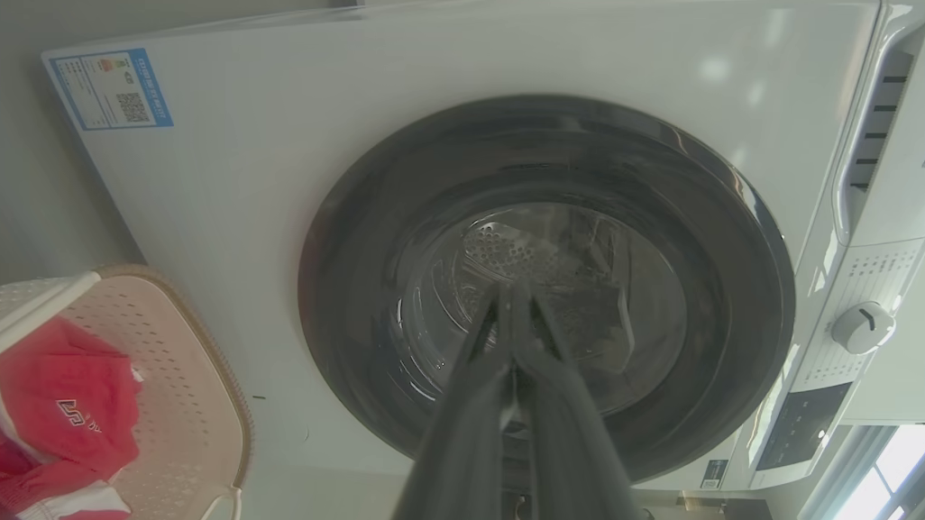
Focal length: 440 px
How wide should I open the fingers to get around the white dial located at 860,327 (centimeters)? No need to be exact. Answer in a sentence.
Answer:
A grasp on the white dial located at 860,327 requires a jaw opening of about 5 centimeters.
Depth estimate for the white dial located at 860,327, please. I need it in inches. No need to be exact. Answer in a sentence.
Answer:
The z-distance from the camera to the white dial located at 860,327 is 17 inches.
